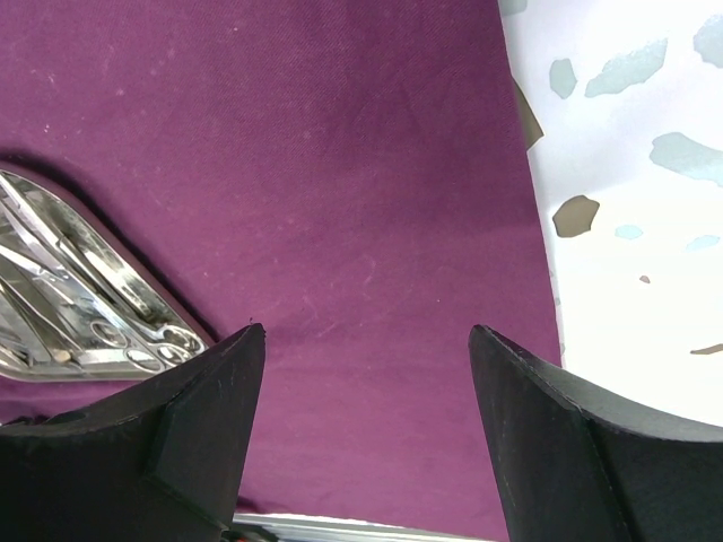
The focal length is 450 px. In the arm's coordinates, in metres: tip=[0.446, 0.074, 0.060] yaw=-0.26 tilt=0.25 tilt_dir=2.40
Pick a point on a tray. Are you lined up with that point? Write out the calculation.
Tray: pixel (69, 340)
Going straight down, the gripper lands at: (393, 243)
Offset right in the image ≈ -0.218 m
Offset up in the image ≈ -0.118 m
Image right, in the arm's axes = (cos(yaw), sin(yaw)) = (cos(-0.26), sin(-0.26)) = (0.966, -0.257)
Image up, in the arm's axes = (-sin(yaw), cos(yaw)) = (0.257, 0.966)
Move = offset right × image right + offset up × image up = -0.218 × (0.966, -0.257) + (-0.118) × (0.257, 0.966) = (-0.241, -0.058) m
Target = tip + move = (0.446, 0.074) + (-0.241, -0.058) = (0.205, 0.016) m
Distance to move = √((-0.241)² + (-0.058)²) = 0.248 m
Lined up (within 0.02 m)? 0.248 ≥ 0.02, so no
